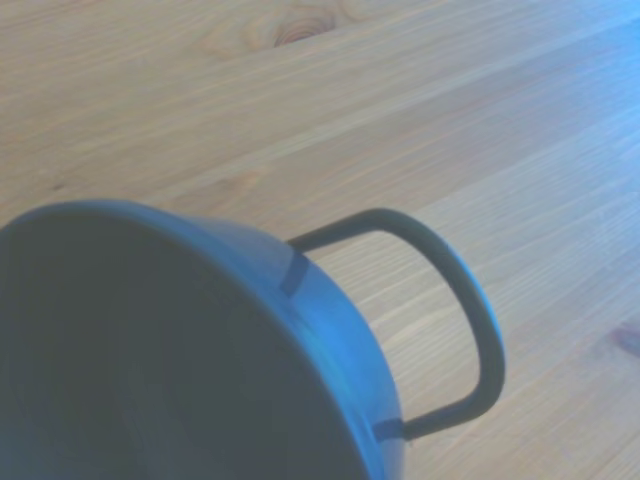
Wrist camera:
**Which one is farther, camera-wise: pixel x=580, y=427 or the metal pot at x=475, y=319?**
Pixel x=580, y=427.

**What's the distance to pixel x=521, y=233 from the camera position?**
Approximately 29.4 cm.

**Which is the more distant of pixel x=574, y=429 and pixel x=24, y=107?**
Pixel x=574, y=429.

